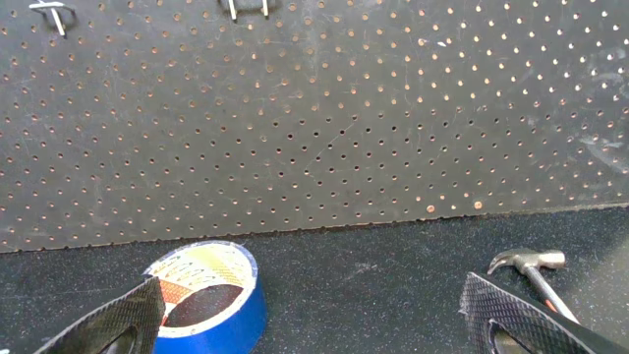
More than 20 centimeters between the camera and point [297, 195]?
yes

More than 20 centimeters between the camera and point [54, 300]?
yes

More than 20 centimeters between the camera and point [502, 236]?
yes

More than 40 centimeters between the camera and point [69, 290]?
no

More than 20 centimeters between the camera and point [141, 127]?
yes

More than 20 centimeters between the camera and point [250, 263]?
yes

